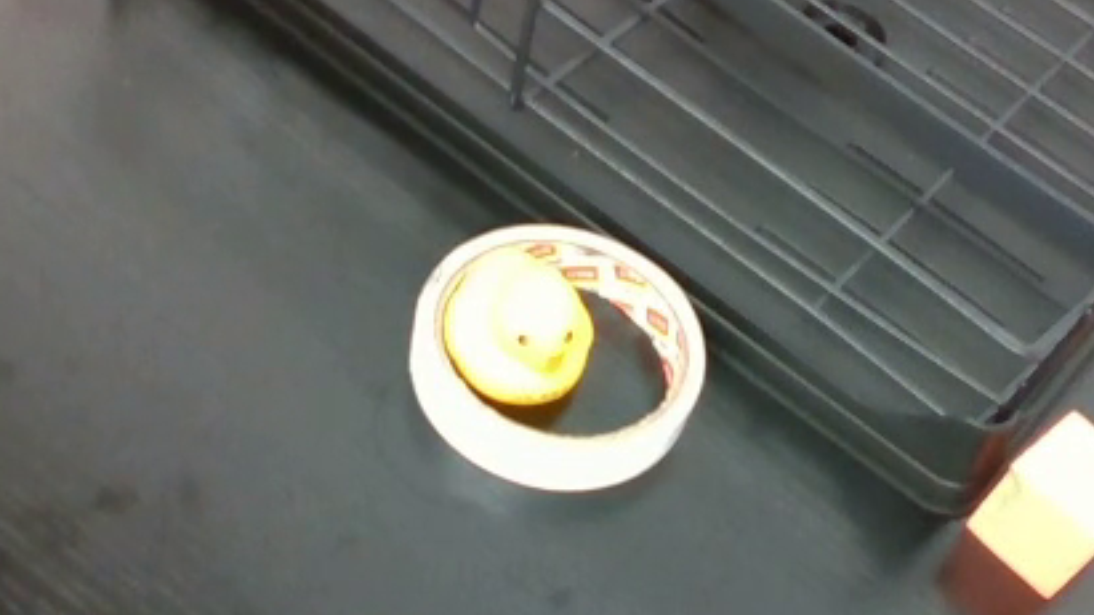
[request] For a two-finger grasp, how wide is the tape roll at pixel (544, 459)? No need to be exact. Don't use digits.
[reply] Nine centimetres
